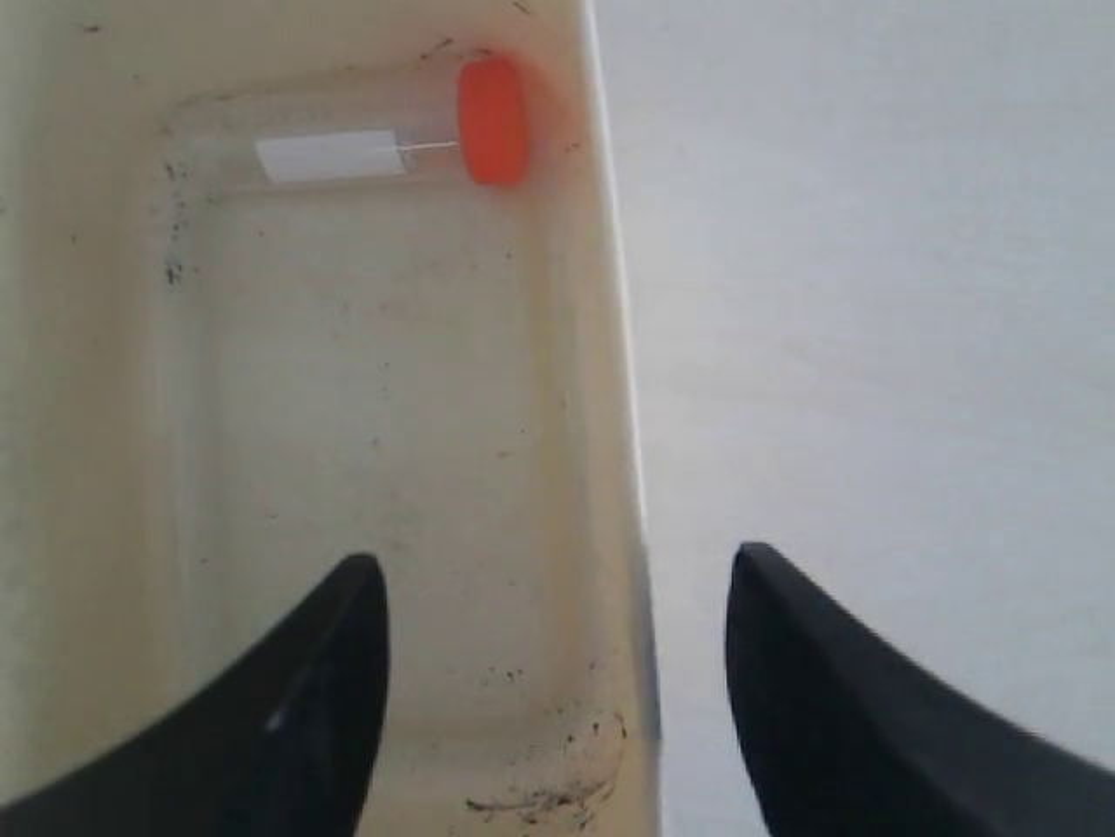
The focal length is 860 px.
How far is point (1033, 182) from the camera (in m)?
0.24
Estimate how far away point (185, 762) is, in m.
0.07
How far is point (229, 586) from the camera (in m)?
0.27
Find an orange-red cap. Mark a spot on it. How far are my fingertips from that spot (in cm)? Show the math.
Where the fingertips would meet: pixel (551, 608), depth ≈ 12.0 cm
Orange-red cap: pixel (490, 91), depth ≈ 24.7 cm
Ahead = object depth - fingertip depth = 24.7 - 12.0 = 12.7 cm
Right of the fingertips ≈ -1.8 cm
Down from the fingertips ≈ -11.4 cm
Total distance = √(ahead² + right² + down²) = √(12.7² + (-1.8)² + (-11.4)²) = 17.2 cm
